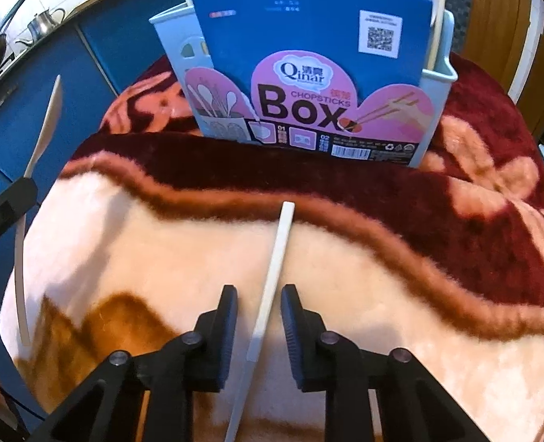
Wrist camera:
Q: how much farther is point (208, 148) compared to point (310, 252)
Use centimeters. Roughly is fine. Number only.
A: 5
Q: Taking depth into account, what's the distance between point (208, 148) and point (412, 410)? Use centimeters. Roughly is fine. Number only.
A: 20
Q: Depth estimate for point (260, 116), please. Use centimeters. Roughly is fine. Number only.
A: 15
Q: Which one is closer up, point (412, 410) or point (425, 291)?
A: point (412, 410)
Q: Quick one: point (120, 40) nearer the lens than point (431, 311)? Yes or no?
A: no
